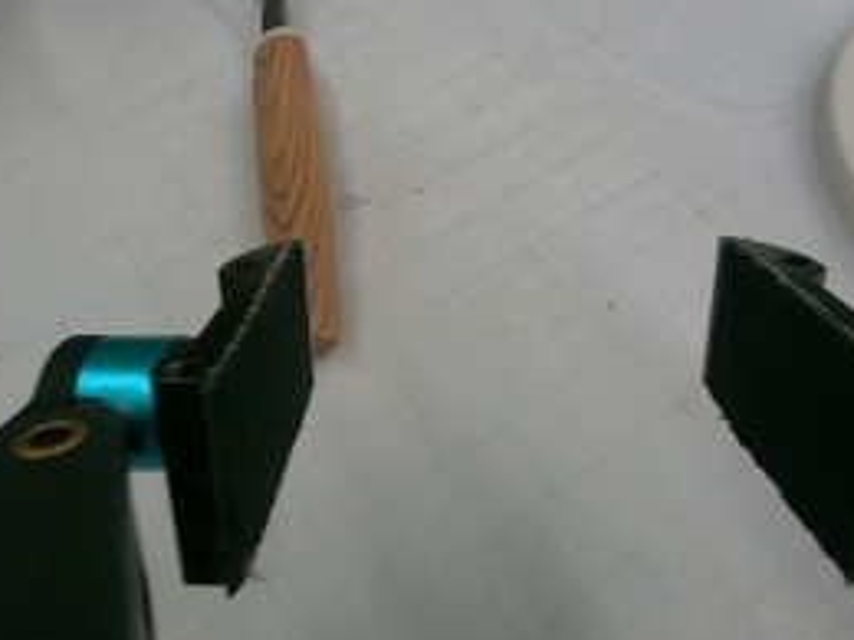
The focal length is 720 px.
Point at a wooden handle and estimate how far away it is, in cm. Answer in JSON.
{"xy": [284, 96], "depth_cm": 22.2}
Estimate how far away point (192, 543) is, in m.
0.071
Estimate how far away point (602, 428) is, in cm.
16.4
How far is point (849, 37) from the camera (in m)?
0.226
